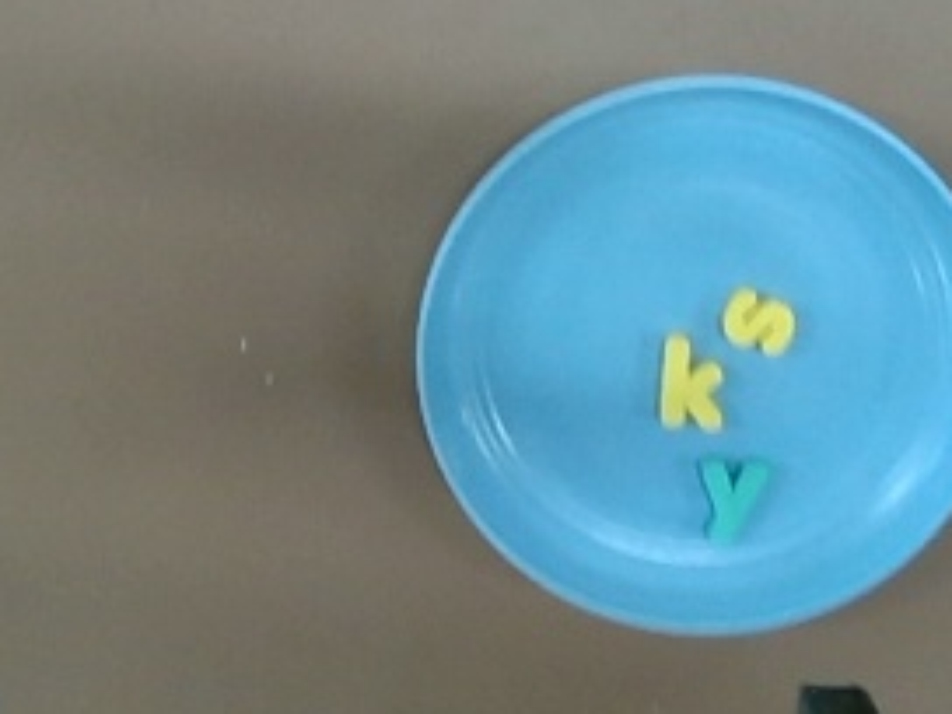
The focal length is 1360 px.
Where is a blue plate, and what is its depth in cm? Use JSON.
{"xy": [712, 348], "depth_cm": 47.4}
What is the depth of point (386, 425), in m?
0.49
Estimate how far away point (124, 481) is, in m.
0.51
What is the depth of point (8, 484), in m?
0.51
